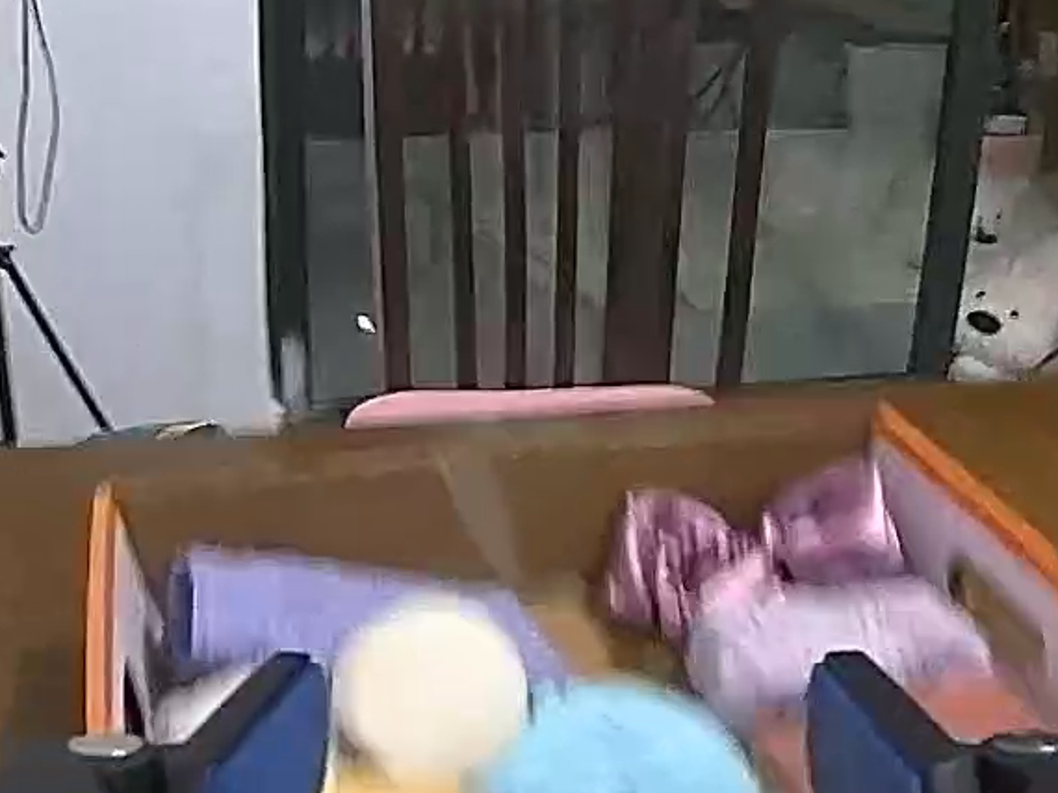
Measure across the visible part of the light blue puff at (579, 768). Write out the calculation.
Actual size ≈ 8.9 cm
Endpoints: (473, 786), (739, 742)
Size in the image = √((739 − 473)² + (786 − 742)²) = 270 px
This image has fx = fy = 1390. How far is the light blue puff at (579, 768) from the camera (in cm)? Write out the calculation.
Distance = focal length × actual size / size in the image = 1390 × 8.9 / 270 = 45.8 cm
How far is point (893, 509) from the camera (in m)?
0.570
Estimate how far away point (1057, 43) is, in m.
3.156
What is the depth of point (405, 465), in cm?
54.4
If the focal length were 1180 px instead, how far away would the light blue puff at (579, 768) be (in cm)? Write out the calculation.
Distance = focal length × actual size / size in the image = 1180 × 8.9 / 270 = 38.9 cm
